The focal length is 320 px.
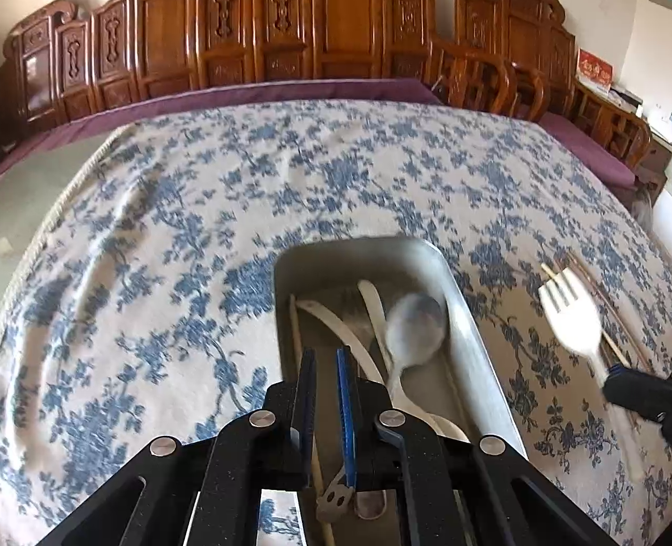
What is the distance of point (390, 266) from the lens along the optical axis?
251 millimetres

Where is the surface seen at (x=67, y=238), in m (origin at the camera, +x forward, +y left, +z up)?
(0.296, 0.334, 0.045)

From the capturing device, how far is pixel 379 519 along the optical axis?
0.15 metres

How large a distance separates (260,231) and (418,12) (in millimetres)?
1230

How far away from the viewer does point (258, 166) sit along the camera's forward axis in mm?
394

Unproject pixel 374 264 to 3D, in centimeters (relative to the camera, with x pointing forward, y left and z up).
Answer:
(24.9, -3.0, 0.7)

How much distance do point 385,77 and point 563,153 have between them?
31.44 inches

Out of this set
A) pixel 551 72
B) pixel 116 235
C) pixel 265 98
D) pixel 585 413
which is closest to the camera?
pixel 585 413

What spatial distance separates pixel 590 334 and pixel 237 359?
327mm

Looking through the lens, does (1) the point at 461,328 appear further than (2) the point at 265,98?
No

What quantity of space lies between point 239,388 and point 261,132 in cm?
39.9

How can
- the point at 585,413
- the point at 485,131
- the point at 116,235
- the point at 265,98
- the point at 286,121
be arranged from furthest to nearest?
the point at 265,98, the point at 485,131, the point at 286,121, the point at 116,235, the point at 585,413

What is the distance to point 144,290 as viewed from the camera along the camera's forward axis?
0.26m

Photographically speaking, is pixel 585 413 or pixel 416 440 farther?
pixel 585 413

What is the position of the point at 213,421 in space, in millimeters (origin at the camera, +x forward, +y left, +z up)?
(189, 82, -100)

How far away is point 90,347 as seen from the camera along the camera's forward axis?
212 millimetres

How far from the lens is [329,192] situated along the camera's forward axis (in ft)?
1.17

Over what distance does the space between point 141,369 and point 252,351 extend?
0.300 ft

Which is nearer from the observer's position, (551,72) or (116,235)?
(116,235)

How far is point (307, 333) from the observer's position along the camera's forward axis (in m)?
0.24

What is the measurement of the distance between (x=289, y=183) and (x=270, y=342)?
0.684 ft

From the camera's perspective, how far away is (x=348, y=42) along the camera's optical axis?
3.258 feet

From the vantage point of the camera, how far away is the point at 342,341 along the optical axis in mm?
215
